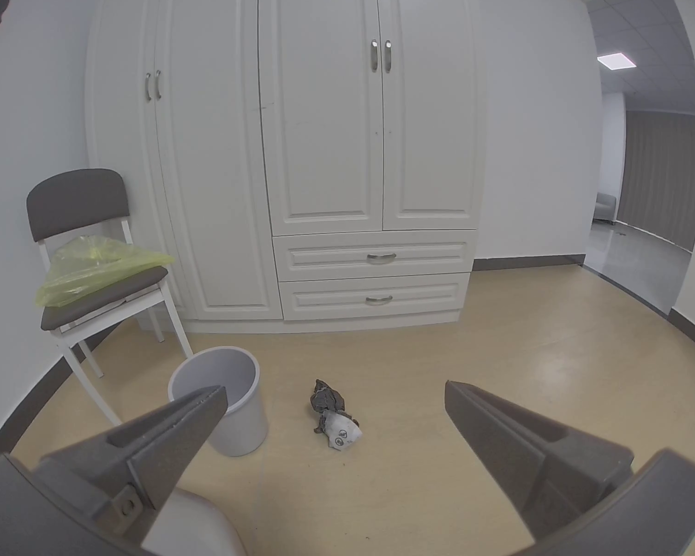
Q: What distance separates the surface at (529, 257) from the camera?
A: 63.6 in.
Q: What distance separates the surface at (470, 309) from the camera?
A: 46.4 in.
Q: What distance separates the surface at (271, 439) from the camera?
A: 23.1 in.
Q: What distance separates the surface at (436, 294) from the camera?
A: 39.2 in.
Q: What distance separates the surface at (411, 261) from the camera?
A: 36.2 in.
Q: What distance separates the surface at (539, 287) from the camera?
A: 53.4 in.
